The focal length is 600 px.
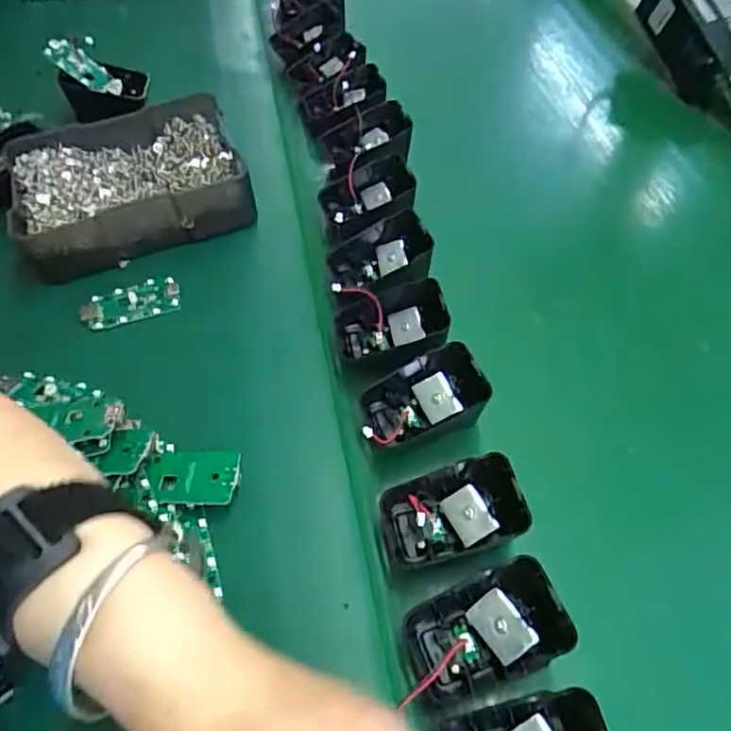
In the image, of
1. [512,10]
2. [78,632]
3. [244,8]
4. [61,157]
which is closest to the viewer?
[78,632]

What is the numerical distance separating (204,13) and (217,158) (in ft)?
1.02

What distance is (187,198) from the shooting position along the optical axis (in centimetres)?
40.7

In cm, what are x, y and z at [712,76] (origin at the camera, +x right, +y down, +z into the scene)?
(30.5, -25.5, 52.4)

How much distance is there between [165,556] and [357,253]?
268 millimetres

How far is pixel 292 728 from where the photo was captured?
165mm

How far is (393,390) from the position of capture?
1.173ft

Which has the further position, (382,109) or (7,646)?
(382,109)

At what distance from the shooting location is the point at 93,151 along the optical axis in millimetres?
460

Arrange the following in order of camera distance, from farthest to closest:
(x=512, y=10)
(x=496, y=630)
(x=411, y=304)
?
1. (x=512, y=10)
2. (x=411, y=304)
3. (x=496, y=630)

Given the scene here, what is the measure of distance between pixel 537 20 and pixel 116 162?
1310 mm

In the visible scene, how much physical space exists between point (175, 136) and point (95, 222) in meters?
0.12

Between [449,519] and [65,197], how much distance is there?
35.2 cm

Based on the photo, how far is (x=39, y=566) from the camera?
7.67 inches

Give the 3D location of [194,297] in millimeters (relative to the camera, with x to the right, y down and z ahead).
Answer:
(-135, -54, 469)

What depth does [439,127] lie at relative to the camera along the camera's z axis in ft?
6.36

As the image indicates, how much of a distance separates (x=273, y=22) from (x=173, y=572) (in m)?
0.58

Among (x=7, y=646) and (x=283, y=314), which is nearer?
(x=7, y=646)

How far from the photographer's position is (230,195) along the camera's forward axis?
0.42 metres

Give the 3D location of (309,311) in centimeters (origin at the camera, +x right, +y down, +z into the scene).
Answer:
(-4.5, -4.4, 48.1)

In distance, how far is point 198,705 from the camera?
0.552 ft

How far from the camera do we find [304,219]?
0.47 meters

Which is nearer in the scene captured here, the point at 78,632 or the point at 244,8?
the point at 78,632
